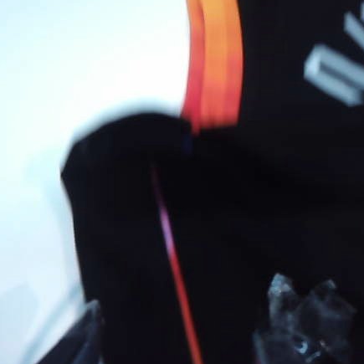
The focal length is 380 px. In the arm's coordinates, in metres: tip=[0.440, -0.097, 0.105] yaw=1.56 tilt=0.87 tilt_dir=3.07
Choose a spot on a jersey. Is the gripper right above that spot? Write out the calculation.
Jersey: pixel (316, 185)
Going straight down, the gripper lands at: (178, 316)
Error right in the image ≈ 0.058 m
Error up in the image ≈ 0.057 m
Image right, in the arm's axes = (cos(yaw), sin(yaw)) = (cos(1.56), sin(1.56)) = (0.011, 1.000)
Image up, in the arm's axes = (-sin(yaw), cos(yaw)) = (-1.000, 0.011)
Move = error right × image right + error up × image up = 0.058 × (0.011, 1.000) + 0.057 × (-1.000, 0.011) = (-0.056, 0.059) m
Target = tip + move = (0.440, -0.097) + (-0.056, 0.059) = (0.384, -0.038) m
Distance to move = √((-0.056)² + 0.059²) = 0.081 m
Lined up (within 0.02 m)? 0.081 ≥ 0.02, so no
